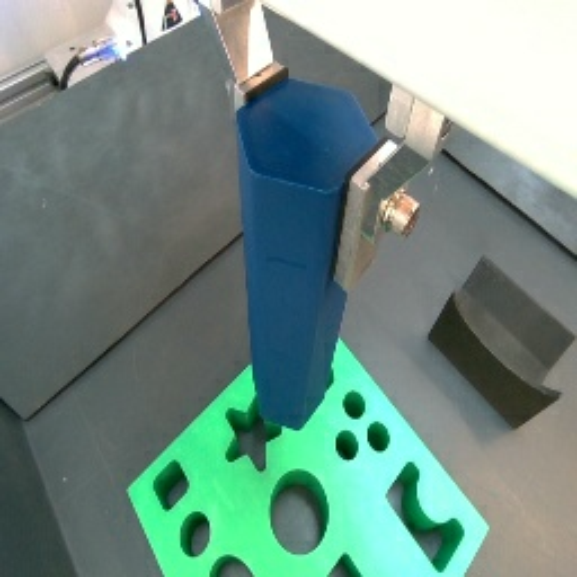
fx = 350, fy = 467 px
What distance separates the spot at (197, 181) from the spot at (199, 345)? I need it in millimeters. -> Around 160 millimetres
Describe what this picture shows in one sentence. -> A gripper holds a tall blue faceted object above a green board with variously shaped holes, with a dark curved block nearby on a gray surface.
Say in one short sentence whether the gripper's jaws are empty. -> No, the jaws are holding a blue object.
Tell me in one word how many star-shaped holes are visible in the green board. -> One
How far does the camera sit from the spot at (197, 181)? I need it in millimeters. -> Around 459 millimetres
